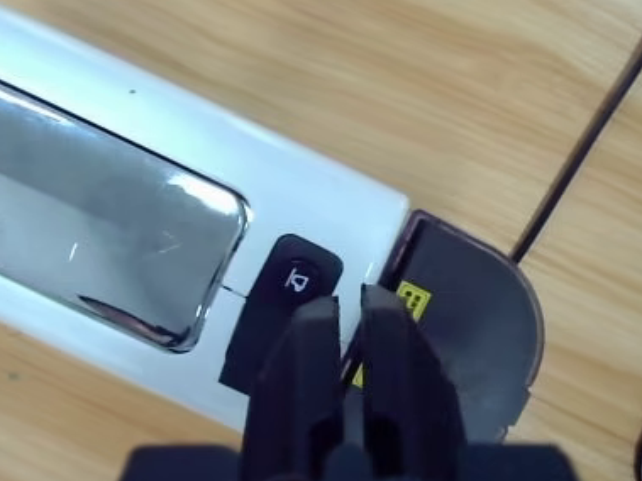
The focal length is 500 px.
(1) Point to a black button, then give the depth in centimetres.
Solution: (300, 278), 14 cm
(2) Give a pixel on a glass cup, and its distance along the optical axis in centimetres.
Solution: I can't answer that: there isn't a glass cup in the photo.
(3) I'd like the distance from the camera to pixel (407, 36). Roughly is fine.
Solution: 37 cm
